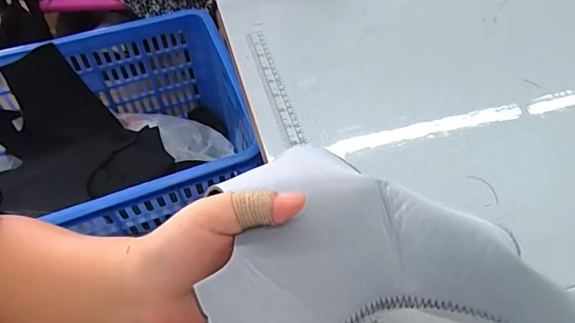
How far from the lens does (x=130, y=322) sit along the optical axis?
26.3 cm

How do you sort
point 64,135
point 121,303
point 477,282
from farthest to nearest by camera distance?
1. point 64,135
2. point 121,303
3. point 477,282

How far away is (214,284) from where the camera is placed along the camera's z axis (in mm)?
216

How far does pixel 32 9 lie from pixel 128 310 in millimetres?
1095

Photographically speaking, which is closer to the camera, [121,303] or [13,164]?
[121,303]

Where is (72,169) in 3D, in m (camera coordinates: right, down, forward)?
(-0.456, 0.013, 0.944)

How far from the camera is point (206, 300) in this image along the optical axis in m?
0.209

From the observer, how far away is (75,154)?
929mm

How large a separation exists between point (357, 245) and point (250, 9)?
51.5 centimetres

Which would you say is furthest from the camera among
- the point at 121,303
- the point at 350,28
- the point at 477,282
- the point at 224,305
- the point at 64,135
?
the point at 64,135

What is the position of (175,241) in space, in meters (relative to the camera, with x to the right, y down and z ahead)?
(-0.060, 0.042, 0.241)

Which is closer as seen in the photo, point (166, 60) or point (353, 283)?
point (353, 283)

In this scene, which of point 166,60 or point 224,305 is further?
point 166,60

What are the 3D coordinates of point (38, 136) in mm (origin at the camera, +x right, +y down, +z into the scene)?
(-508, -55, 903)

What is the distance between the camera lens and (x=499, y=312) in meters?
0.229

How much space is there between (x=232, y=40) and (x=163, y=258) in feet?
1.621

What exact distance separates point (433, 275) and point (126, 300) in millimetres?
174

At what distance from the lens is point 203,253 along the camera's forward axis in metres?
0.242

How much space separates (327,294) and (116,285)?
0.122m

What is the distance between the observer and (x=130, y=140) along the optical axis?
908 mm

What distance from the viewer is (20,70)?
819 millimetres

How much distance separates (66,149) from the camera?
0.922 m
